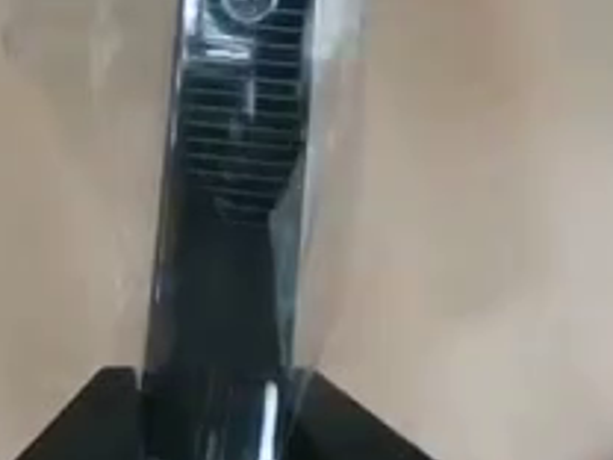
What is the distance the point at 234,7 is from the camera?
9.6 cm

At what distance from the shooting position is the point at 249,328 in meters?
0.097

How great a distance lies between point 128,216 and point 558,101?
15.3cm

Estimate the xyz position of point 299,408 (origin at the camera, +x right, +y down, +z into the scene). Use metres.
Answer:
(-0.001, 0.017, 0.094)

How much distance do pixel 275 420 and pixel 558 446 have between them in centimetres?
27.5

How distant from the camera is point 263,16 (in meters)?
0.097

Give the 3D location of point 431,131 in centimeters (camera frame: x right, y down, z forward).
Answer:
(3.3, -2.7, 27.7)

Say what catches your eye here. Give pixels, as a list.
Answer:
- clear wrapper [237,30]

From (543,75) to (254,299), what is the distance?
0.741ft

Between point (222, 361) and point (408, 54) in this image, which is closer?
point (222, 361)

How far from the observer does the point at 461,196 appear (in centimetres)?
29.1

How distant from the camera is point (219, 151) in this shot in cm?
9.7

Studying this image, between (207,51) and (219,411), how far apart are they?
1.42 inches

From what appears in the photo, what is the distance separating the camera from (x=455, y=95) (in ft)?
0.919

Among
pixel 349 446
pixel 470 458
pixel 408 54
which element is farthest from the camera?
pixel 470 458

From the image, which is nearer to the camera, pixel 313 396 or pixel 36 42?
pixel 313 396

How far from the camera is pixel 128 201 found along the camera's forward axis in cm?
21.7

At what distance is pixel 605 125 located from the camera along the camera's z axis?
0.329 m
